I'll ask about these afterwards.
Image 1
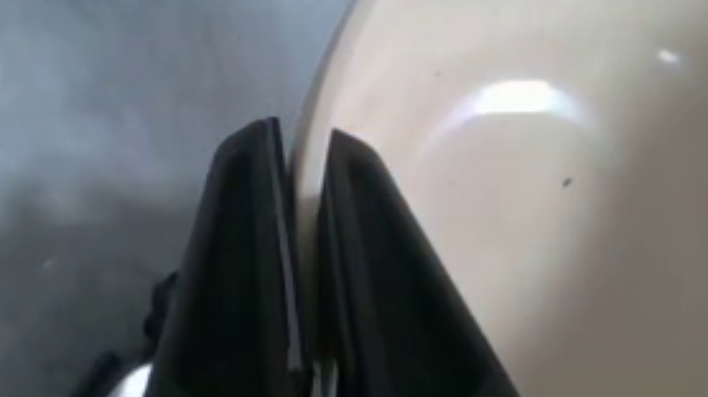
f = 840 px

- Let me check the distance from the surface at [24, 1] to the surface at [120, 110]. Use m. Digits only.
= 0.136
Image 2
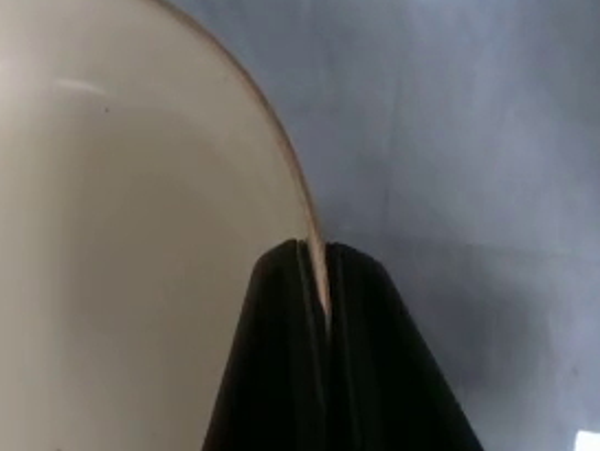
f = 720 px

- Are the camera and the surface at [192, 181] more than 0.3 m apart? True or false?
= False
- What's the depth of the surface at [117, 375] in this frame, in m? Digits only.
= 0.164
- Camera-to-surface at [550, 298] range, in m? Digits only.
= 0.729
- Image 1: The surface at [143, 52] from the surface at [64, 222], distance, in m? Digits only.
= 0.183
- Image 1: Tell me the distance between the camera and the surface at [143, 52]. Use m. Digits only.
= 0.788
